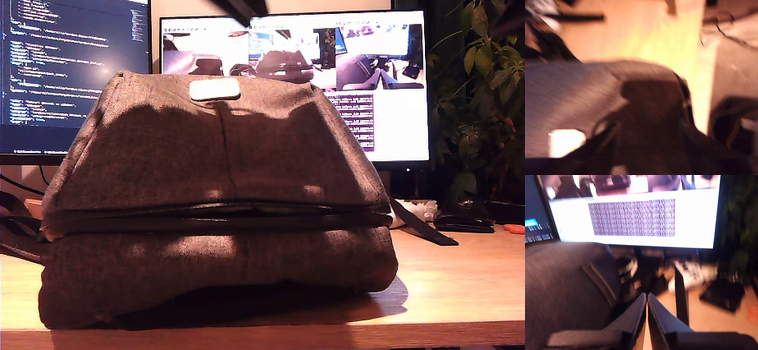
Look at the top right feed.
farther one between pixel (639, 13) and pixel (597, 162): pixel (639, 13)
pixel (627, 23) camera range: 44cm
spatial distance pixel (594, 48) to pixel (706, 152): 42cm
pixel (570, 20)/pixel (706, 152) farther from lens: pixel (570, 20)
